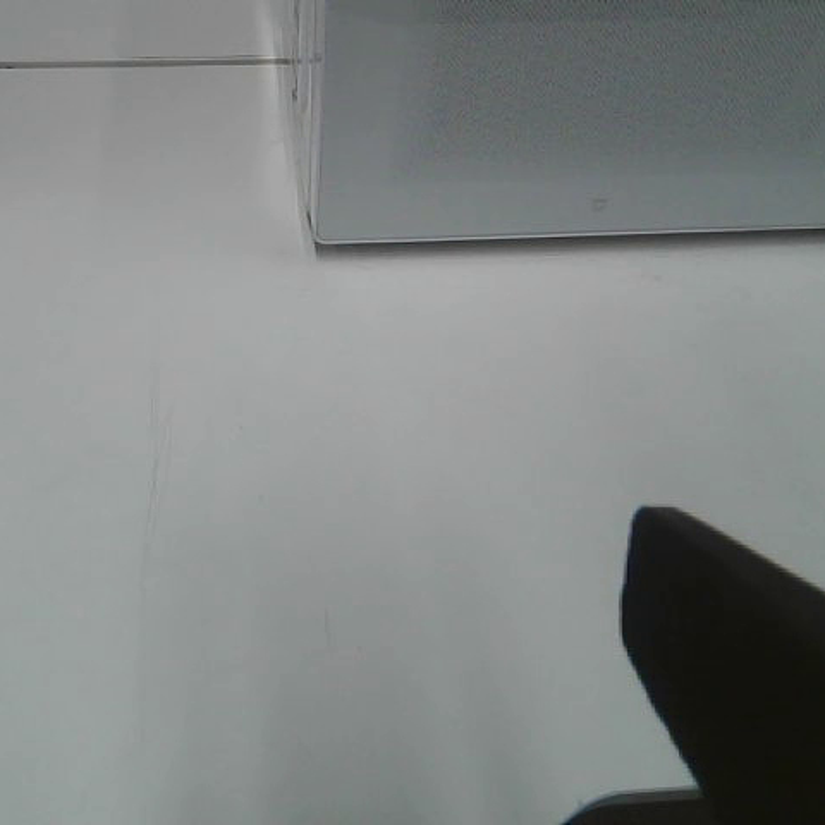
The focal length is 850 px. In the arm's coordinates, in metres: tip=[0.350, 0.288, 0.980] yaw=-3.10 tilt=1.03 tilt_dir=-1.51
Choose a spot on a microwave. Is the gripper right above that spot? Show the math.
Microwave: at (452, 119)
Going straight down, the gripper lands: below the image
Offset right in the image ≈ 0.086 m
Offset up in the image ≈ 0.343 m
Image right, in the arm's axes = (cos(yaw), sin(yaw)) = (cos(-3.10), sin(-3.10)) = (-0.999, -0.042)
Image up, in the arm's axes = (-sin(yaw), cos(yaw)) = (0.042, -0.999)
Move = offset right × image right + offset up × image up = 0.086 × (-0.999, -0.042) + 0.343 × (0.042, -0.999) = (-0.072, -0.346) m
Goal = tip + move = (0.350, 0.288) + (-0.072, -0.346) = (0.278, -0.058) m
Distance to move = √((-0.072)² + (-0.346)²) = 0.353 m
Lined up (within 0.02 m)? 0.353 ≥ 0.02, so no
